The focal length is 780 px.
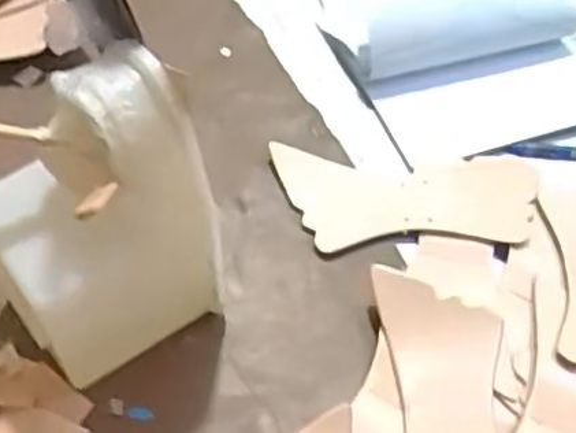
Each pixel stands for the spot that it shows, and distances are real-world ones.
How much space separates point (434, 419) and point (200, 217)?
20.3 centimetres

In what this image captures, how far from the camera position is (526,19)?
2.280 feet

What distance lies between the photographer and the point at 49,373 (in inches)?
20.17

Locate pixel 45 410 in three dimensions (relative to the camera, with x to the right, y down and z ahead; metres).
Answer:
(-0.153, 0.123, 0.495)

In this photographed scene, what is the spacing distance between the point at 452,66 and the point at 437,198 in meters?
0.153

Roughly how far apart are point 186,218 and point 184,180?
0.026m

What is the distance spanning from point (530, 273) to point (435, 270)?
7.1cm

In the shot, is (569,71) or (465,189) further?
(569,71)

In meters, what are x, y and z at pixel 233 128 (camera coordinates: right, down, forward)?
(-0.045, -0.072, 0.637)

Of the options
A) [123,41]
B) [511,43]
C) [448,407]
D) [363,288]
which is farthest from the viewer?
[511,43]

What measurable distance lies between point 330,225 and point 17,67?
0.305 metres

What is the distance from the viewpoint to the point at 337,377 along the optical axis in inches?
20.64

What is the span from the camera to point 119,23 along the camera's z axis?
420 mm

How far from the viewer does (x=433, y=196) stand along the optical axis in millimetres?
615

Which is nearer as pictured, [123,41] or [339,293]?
[123,41]

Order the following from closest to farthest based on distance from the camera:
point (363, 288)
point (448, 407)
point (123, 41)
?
point (123, 41) → point (448, 407) → point (363, 288)

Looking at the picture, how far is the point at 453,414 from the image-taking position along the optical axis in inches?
19.54

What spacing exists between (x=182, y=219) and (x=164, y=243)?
0.061 ft

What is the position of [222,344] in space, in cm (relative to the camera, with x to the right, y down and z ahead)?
(-4.6, 8.9, 54.0)

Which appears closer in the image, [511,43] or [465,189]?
[465,189]

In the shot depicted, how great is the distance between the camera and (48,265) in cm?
43.3

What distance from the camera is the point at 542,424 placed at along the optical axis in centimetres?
50.2

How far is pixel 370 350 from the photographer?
21.00 inches
